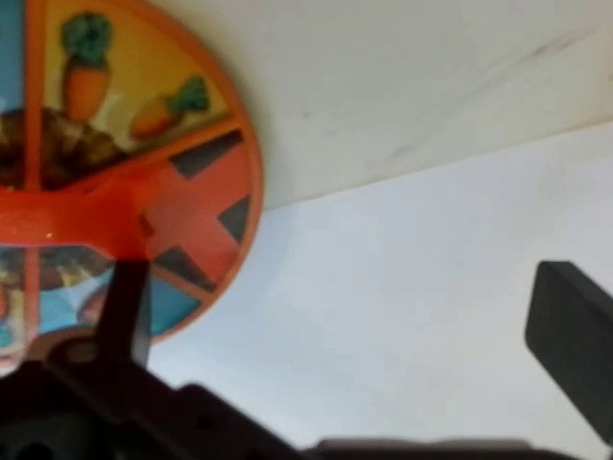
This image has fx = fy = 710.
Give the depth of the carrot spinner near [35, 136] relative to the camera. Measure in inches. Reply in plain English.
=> Judging by eye, the carrot spinner near [35, 136] is 5.2 in from the camera.
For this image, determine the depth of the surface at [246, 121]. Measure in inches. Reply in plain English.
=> In camera coordinates, the surface at [246, 121] has a depth of 5.6 in.
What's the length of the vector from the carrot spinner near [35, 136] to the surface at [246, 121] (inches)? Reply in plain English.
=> Measured in 3D, the distance from the carrot spinner near [35, 136] to the surface at [246, 121] is 1.6 in.
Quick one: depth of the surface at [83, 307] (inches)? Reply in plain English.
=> In this image, the depth of the surface at [83, 307] is roughly 6.2 in.
